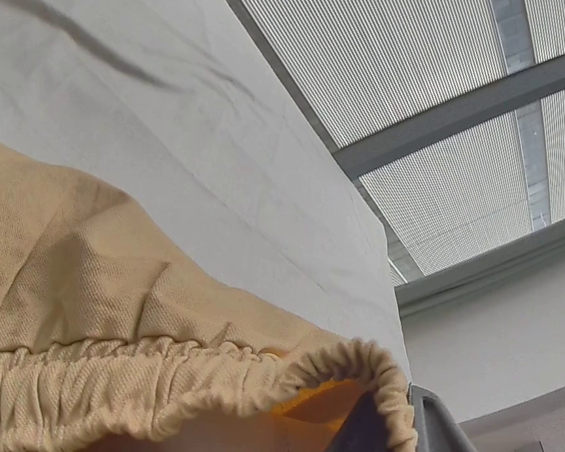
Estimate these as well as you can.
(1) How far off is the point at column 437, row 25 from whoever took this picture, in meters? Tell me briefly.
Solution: Roughly 1.043 m from the viewpoint.
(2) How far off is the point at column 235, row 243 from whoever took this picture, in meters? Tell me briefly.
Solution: Roughly 0.595 m from the viewpoint.
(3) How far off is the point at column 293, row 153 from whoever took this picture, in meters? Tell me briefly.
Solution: Roughly 0.987 m from the viewpoint.
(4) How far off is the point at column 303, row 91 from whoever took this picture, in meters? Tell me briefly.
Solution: Roughly 1.284 m from the viewpoint.
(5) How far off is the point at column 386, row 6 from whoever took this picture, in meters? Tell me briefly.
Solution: Roughly 1.016 m from the viewpoint.
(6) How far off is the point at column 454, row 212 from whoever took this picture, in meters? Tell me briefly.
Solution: Roughly 1.594 m from the viewpoint.
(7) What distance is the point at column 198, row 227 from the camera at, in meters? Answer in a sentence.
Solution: It's 0.530 m away.
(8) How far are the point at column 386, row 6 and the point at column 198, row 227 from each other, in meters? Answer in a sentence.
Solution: I get 1.019 m.
